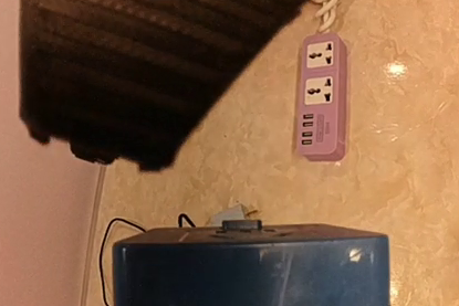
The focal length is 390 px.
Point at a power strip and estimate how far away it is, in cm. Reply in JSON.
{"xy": [321, 122], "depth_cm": 43.6}
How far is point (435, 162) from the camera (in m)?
0.390
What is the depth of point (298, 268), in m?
0.071
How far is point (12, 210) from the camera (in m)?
0.551
